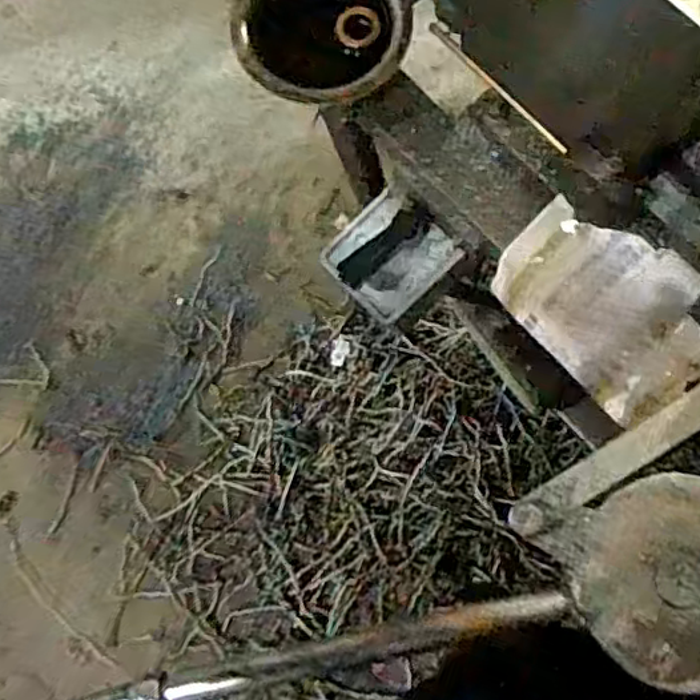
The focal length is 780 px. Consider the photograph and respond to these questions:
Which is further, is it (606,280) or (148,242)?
(148,242)

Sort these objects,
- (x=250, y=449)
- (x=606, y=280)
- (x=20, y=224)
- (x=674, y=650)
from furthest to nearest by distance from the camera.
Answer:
(x=20, y=224) → (x=250, y=449) → (x=606, y=280) → (x=674, y=650)

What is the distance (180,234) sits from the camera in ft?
4.617

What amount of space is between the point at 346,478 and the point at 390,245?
65.4 centimetres

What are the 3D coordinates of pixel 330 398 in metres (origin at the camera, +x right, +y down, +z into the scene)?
(-0.025, 0.072, 1.275)

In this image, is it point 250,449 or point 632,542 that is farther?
point 250,449

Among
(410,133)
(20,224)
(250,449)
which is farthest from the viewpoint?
(20,224)

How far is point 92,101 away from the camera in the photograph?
1466 mm

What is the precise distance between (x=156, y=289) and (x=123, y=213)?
0.513 feet

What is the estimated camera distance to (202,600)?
1297 mm

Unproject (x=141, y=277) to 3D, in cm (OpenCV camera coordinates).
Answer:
(-35.8, -13.5, 141.7)

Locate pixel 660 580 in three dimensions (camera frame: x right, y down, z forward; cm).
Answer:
(15.5, 11.3, 38.5)

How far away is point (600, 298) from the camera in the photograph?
56.0 cm

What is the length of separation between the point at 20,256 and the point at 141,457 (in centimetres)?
43.0

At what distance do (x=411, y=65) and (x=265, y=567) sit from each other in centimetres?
90.1

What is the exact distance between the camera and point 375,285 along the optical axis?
2.125ft

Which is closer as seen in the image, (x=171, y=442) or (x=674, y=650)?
(x=674, y=650)

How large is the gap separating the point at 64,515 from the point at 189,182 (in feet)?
1.943

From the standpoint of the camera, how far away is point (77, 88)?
1464mm

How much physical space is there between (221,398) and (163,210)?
0.356 metres

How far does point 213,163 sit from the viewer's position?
1.416 meters

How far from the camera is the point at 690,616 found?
0.380 meters

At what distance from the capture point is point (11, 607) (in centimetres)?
132.9
